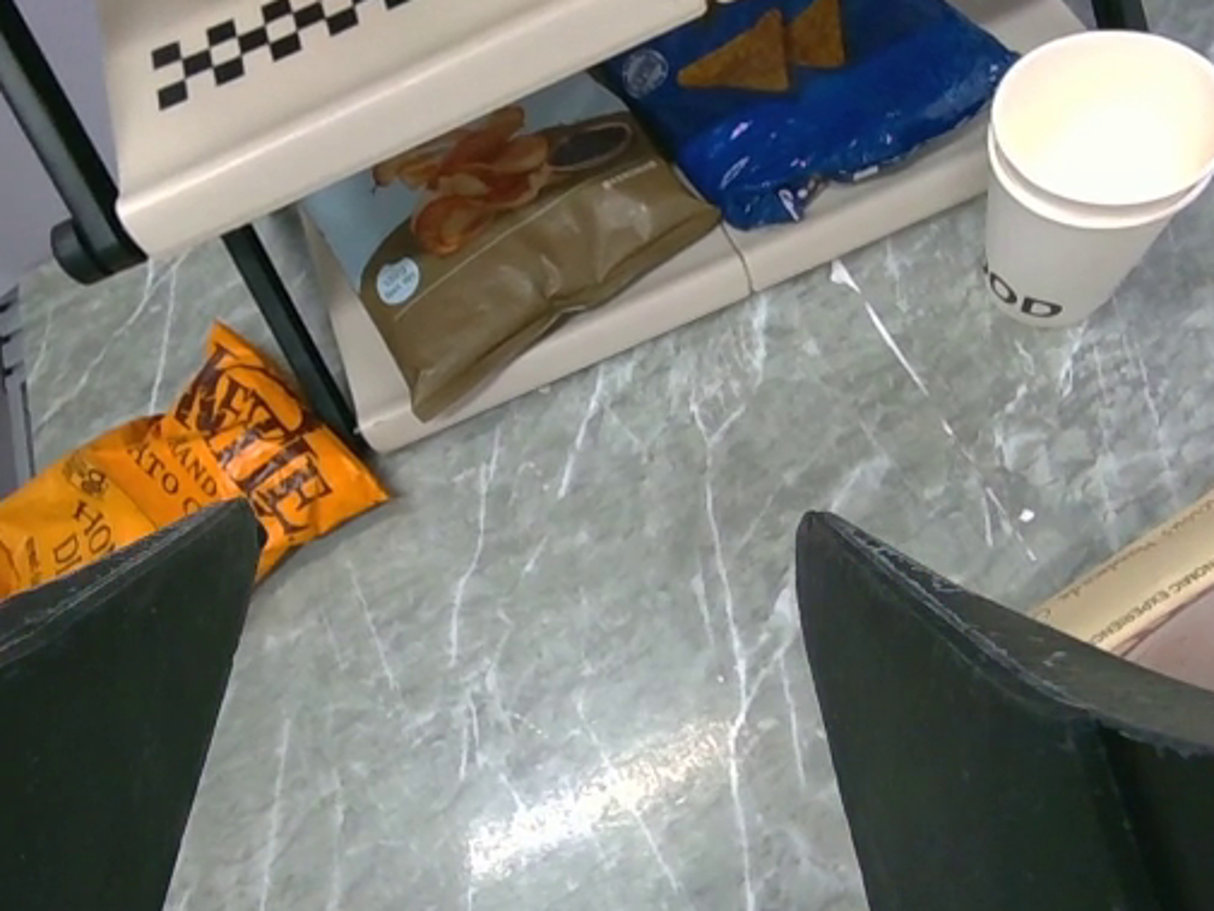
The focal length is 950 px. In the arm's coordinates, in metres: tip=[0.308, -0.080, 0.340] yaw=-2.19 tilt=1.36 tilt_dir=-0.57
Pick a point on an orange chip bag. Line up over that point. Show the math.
Orange chip bag: pixel (155, 484)
Spot straight below the gripper: (715, 771)
Offset right in the picture ≈ -0.292 m
Offset up in the picture ≈ 0.148 m
Picture right, in the arm's axes = (cos(yaw), sin(yaw)) = (cos(-2.19), sin(-2.19)) = (-0.580, -0.814)
Picture up, in the arm's axes = (-sin(yaw), cos(yaw)) = (0.814, -0.580)
Move = offset right × picture right + offset up × picture up = -0.292 × (-0.580, -0.814) + 0.148 × (0.814, -0.580) = (0.290, 0.152) m
Goal = tip + move = (0.308, -0.080) + (0.290, 0.152) = (0.598, 0.072) m
Length of the move = √(0.290² + 0.152²) = 0.327 m
Lined up before the move (within 0.02 m)? 0.327 ≥ 0.02, so no
